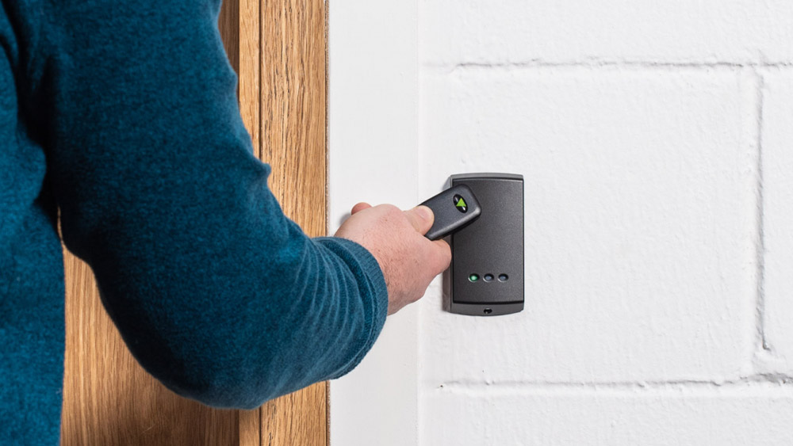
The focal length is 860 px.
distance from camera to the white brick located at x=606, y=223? 0.654 metres
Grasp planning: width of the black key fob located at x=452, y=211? 0.030 metres
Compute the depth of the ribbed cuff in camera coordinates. 0.486 metres
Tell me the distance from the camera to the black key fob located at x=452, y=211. 0.612 metres
